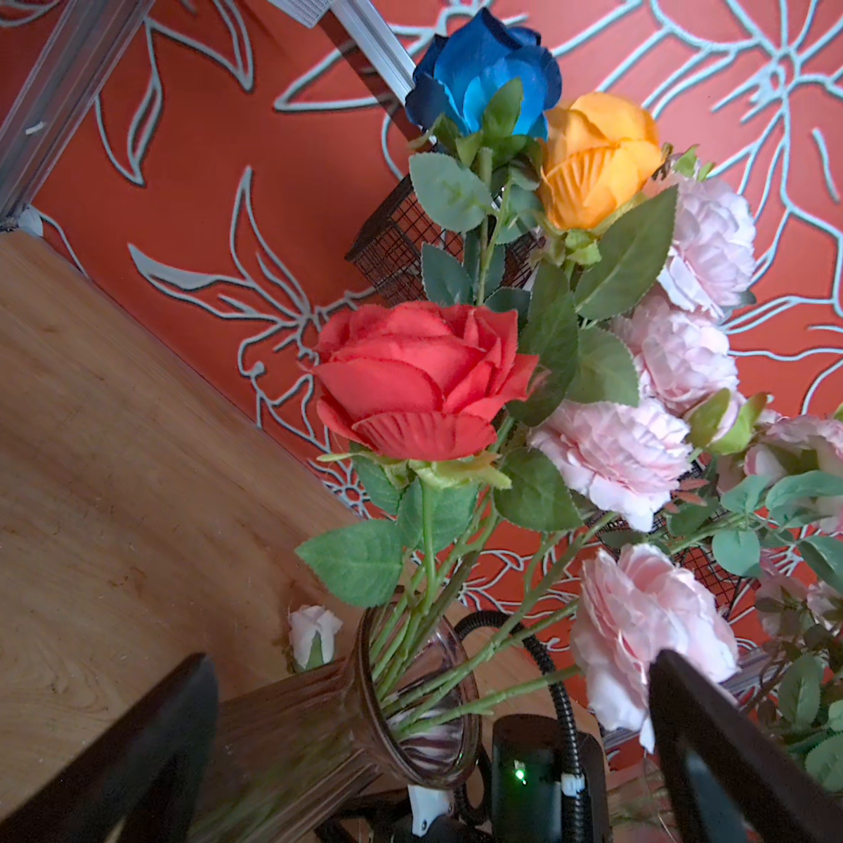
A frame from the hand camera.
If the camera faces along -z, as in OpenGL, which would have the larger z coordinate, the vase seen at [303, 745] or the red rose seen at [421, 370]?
the red rose
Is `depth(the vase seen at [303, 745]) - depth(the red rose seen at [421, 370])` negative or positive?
positive
